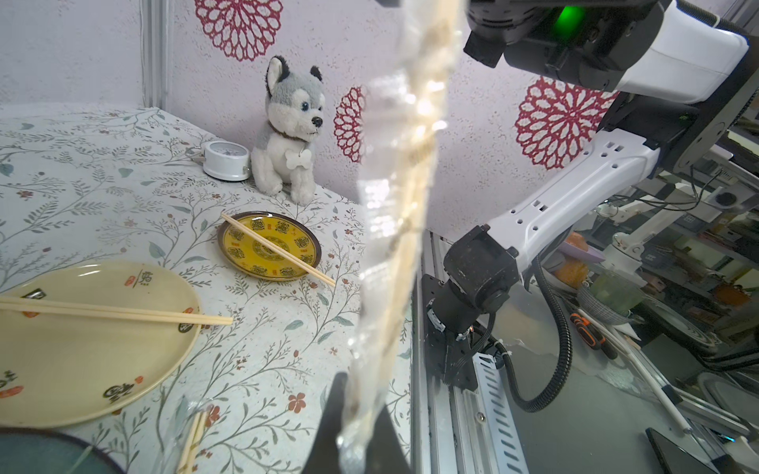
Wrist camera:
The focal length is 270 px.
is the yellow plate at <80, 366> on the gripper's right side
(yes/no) no
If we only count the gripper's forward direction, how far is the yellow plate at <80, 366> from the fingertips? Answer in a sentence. Counting only the direction the gripper points, the yellow plate at <80, 366> is ahead of the jaw tips by 0.081 meters.
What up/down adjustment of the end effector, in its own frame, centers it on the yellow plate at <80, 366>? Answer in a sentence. The up/down offset of the yellow plate at <80, 366> from the tool axis, in the gripper's own frame, is 0.094 meters down.
